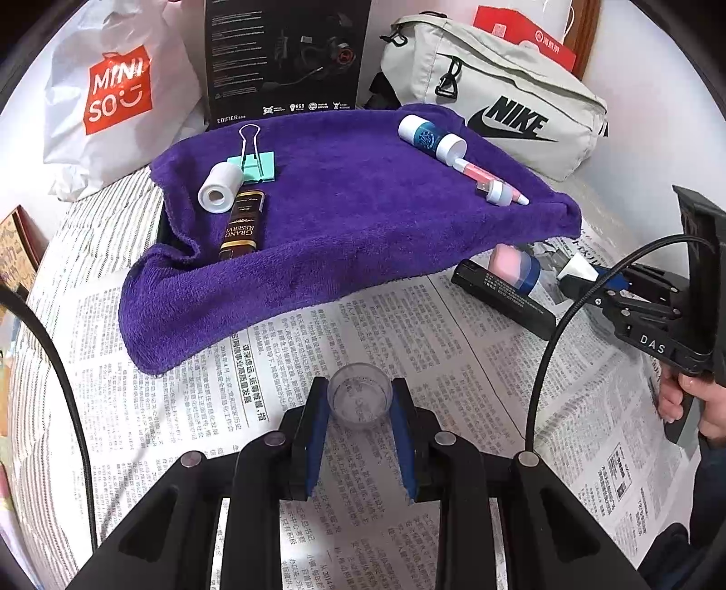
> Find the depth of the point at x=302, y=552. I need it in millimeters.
81 mm.
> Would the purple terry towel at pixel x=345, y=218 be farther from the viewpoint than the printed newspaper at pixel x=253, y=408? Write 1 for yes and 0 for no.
1
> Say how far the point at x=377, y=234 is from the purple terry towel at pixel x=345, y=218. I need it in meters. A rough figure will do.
0.06 m.
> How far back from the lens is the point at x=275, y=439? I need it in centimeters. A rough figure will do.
8 cm.
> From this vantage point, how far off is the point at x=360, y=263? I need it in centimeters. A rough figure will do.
14 cm.
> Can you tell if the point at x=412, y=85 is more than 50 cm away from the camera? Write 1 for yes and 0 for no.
0
